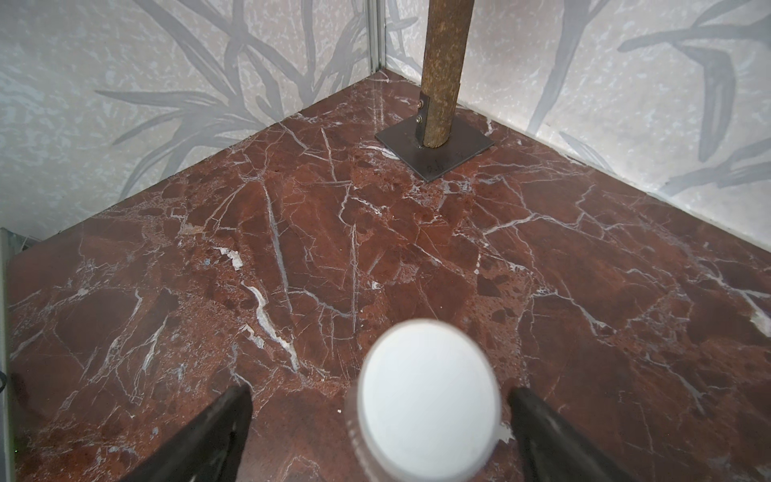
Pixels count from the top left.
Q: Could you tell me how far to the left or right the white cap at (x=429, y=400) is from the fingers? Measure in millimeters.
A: right 14
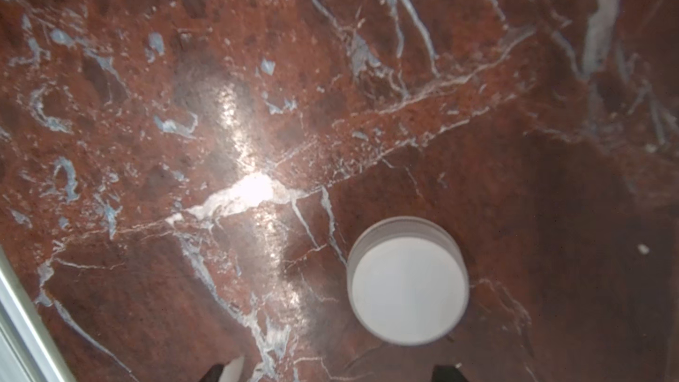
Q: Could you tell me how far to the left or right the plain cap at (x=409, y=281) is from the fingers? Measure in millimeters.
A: right 25
